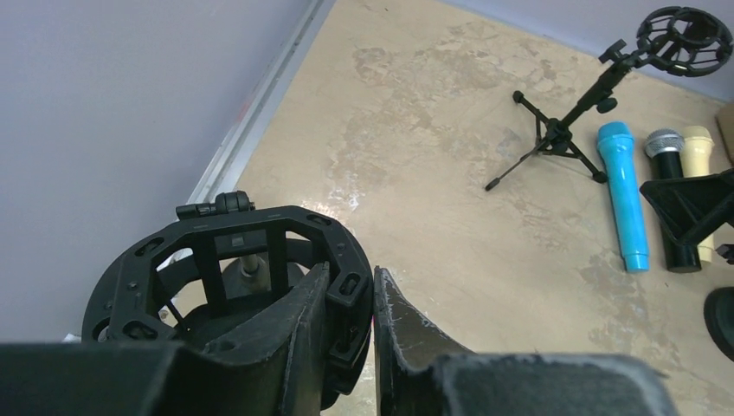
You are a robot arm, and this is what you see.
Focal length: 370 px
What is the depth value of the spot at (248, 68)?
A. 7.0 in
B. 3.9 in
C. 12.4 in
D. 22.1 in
D. 22.1 in
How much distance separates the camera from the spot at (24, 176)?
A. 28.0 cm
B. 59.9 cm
A. 28.0 cm
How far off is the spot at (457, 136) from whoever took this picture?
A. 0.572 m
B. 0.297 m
A. 0.572 m
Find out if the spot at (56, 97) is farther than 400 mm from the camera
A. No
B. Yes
A. No
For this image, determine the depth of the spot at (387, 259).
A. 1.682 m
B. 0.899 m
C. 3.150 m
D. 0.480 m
D. 0.480 m
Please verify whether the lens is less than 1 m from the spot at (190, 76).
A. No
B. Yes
B. Yes
